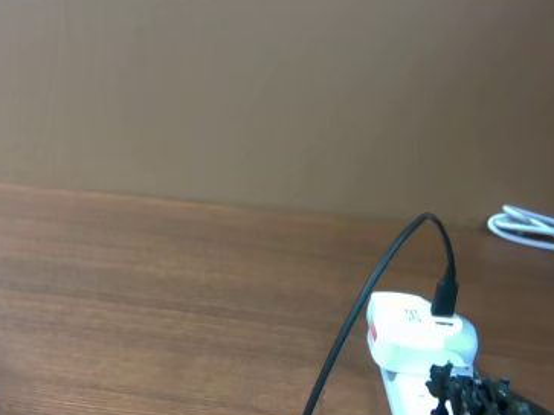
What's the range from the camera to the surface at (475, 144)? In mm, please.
Estimated at 617 mm.
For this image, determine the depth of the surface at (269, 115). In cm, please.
Approximately 59.3 cm.
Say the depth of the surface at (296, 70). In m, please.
The depth is 0.574 m.
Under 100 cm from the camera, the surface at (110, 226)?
Yes.
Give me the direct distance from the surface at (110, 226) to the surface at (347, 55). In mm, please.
I'd say 327 mm.
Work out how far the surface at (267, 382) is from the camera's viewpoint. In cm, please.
It's about 35.4 cm away.
